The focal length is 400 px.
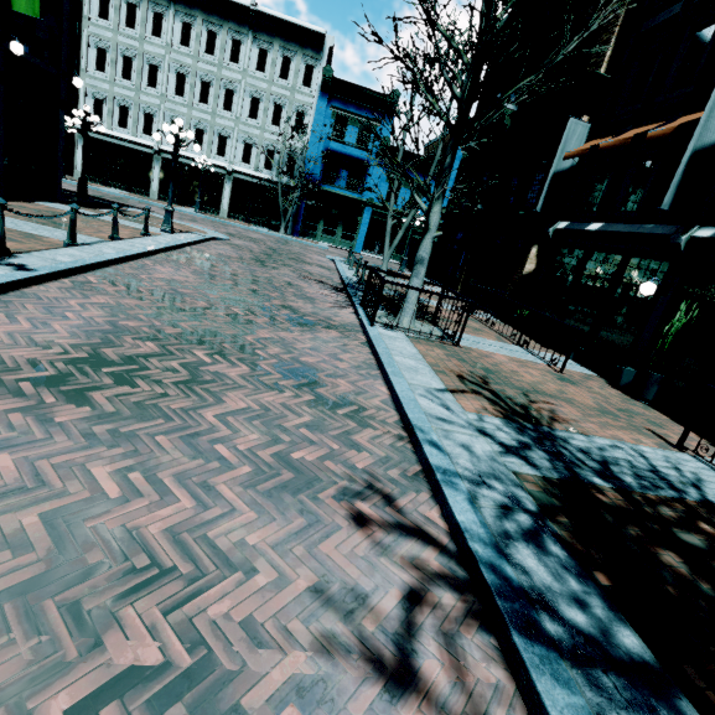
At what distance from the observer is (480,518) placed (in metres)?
3.11

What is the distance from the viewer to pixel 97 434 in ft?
10.3

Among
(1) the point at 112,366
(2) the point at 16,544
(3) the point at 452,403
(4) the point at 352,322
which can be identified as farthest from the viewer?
(4) the point at 352,322

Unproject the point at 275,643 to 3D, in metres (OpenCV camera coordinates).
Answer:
(-0.40, 1.42, 2.01)

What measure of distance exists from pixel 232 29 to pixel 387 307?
2704 centimetres

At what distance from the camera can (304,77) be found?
2753cm

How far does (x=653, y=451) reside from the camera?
5.55m

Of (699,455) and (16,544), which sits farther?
(699,455)

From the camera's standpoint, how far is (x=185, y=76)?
26.8 meters

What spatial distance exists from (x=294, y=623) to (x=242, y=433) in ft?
6.07

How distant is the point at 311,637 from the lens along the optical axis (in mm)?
2079

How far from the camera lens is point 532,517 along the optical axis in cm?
332

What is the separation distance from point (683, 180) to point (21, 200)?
18.1 meters

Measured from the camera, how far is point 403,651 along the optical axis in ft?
7.00

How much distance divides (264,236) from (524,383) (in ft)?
70.5

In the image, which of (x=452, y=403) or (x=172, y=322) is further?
(x=172, y=322)

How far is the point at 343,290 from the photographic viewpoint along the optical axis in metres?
12.8

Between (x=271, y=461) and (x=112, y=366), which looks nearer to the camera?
(x=271, y=461)

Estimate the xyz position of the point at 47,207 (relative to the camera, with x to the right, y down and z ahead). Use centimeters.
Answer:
(-981, -476, 1259)

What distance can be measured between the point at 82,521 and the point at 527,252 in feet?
48.1

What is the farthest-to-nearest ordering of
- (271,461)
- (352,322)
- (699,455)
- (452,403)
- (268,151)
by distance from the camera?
(268,151)
(352,322)
(699,455)
(452,403)
(271,461)

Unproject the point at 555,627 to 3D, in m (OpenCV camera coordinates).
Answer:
(1.16, 1.58, 2.34)

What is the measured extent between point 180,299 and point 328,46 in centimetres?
2857
